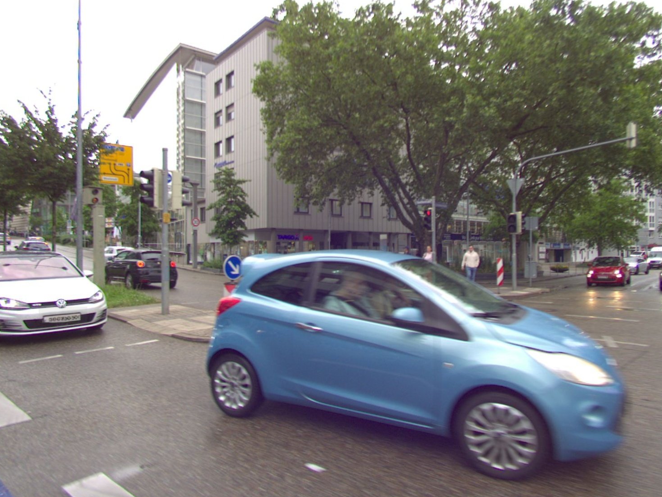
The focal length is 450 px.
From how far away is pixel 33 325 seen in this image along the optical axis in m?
7.20

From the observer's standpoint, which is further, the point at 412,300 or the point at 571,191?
the point at 571,191

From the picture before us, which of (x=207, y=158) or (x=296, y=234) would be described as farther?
(x=207, y=158)

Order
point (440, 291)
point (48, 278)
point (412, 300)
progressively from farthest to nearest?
point (48, 278) > point (412, 300) > point (440, 291)

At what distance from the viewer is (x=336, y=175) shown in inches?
1178

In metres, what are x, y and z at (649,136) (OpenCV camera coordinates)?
(14.84, -5.08, 20.83)

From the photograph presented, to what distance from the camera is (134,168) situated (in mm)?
31347

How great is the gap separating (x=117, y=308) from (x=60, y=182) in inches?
320

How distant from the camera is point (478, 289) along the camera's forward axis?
4.19m

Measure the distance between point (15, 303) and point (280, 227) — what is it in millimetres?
32067

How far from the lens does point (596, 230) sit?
2072 inches

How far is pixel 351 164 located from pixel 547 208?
20.7 meters

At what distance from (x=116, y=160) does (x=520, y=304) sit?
2936 centimetres

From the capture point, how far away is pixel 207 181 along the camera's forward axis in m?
47.6

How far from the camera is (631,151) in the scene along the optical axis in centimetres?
2006

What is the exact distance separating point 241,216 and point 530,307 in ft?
90.0

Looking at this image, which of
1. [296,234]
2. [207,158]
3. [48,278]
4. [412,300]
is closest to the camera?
[412,300]

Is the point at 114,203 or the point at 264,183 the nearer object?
the point at 264,183

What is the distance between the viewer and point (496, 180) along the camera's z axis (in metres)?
42.1

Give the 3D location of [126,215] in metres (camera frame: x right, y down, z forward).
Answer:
(-19.65, -3.08, 43.15)

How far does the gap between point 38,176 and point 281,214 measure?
24083 millimetres

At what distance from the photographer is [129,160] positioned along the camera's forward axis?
28795mm

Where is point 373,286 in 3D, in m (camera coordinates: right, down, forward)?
(0.45, 0.40, 4.82)
